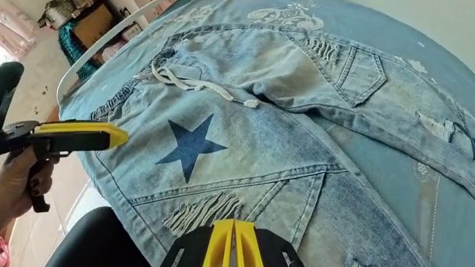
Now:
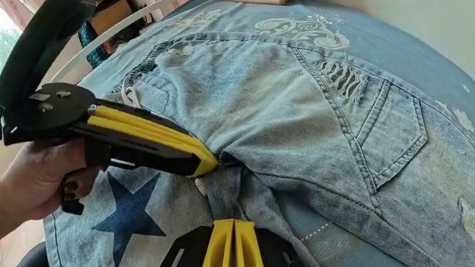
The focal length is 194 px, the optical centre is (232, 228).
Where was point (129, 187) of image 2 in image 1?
[187, 127]
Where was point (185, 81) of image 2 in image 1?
[212, 59]
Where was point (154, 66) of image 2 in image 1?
[174, 52]
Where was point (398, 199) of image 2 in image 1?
[370, 111]
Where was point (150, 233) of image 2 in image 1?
[213, 150]
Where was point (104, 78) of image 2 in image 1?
[118, 70]
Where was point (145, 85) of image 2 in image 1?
[175, 65]
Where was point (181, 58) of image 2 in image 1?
[198, 45]
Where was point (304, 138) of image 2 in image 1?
[305, 84]
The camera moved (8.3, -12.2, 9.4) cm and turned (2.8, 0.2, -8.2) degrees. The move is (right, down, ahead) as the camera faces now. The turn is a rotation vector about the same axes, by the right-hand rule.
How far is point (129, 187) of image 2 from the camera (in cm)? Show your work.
In image 1: (187, 127)
Lens distortion: too large to triangulate
Depth ≈ 23.6 cm
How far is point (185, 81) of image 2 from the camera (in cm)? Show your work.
In image 1: (212, 59)
Lens distortion: too large to triangulate
Depth ≈ 26.9 cm
